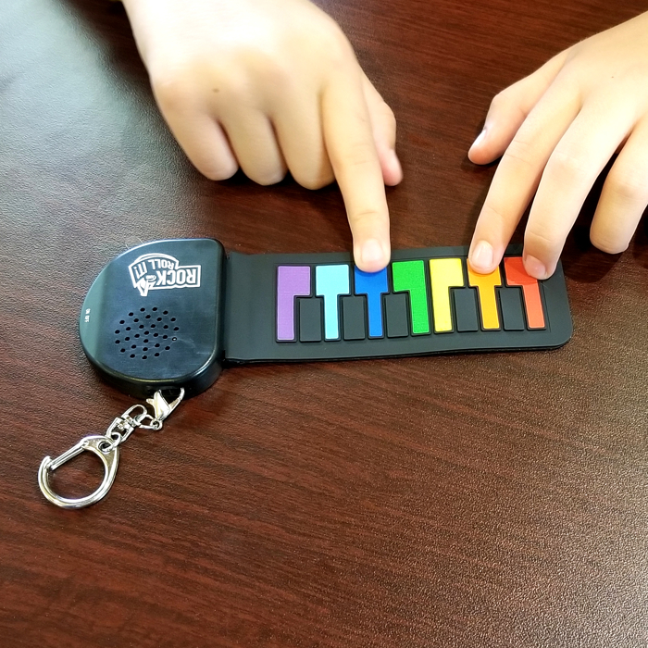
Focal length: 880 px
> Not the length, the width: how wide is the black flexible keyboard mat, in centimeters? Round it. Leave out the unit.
4
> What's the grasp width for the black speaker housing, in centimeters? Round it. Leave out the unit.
5
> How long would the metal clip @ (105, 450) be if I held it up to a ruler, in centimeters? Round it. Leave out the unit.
6
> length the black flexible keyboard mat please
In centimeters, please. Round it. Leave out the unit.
12
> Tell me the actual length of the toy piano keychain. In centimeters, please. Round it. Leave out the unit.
17
